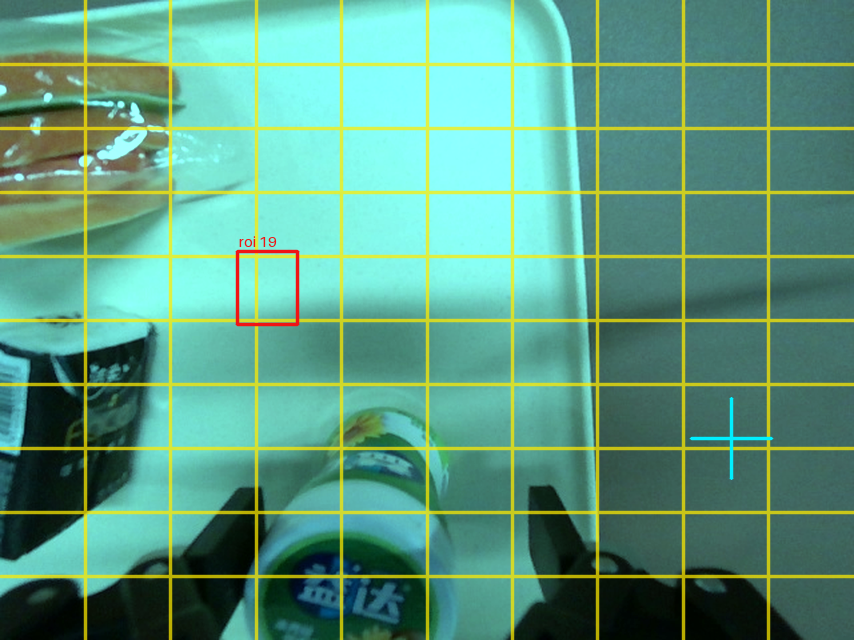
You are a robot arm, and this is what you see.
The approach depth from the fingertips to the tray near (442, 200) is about 2 inches.
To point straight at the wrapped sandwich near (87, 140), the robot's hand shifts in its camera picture up.
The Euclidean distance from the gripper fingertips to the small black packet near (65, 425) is 4 inches.
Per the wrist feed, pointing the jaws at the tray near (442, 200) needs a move up.
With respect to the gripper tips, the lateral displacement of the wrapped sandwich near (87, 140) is 4 inches to the left.
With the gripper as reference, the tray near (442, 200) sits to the right.
